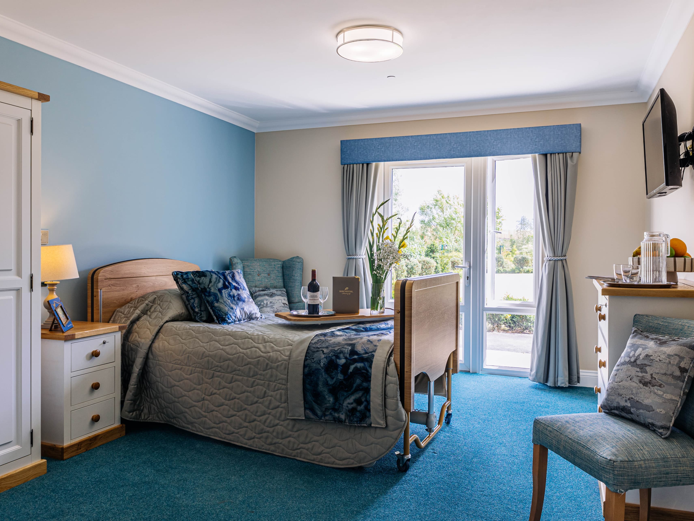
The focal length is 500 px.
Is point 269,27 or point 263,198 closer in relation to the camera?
point 269,27

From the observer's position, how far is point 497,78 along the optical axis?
3850 mm

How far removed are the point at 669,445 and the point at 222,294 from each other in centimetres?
269

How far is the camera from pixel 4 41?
292cm

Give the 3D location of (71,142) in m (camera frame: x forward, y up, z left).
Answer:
(3.31, 0.78, 1.83)

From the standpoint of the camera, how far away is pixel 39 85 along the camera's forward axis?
3116 millimetres

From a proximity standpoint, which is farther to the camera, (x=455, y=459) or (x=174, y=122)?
(x=174, y=122)

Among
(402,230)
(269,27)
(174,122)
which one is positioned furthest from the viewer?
(402,230)

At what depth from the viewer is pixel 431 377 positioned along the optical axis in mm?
2927

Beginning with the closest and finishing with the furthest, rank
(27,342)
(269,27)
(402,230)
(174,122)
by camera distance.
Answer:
1. (27,342)
2. (269,27)
3. (174,122)
4. (402,230)

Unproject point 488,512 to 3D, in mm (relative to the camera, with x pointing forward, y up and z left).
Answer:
(2251, -1139, -639)

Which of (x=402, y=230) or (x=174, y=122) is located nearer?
(x=174, y=122)

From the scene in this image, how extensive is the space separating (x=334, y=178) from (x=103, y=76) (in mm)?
2310

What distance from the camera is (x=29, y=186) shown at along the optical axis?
251cm

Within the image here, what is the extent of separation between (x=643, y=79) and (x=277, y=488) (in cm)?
385

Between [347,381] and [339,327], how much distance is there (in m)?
0.55

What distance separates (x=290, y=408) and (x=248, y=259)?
258 cm

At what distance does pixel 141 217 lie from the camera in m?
3.89

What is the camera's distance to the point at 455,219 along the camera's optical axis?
192 inches

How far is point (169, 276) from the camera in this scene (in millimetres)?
4057

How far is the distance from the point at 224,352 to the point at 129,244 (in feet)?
4.53

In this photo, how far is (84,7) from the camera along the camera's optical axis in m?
2.73

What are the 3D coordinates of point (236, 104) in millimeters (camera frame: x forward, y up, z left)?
(4622, 1443, 1030)
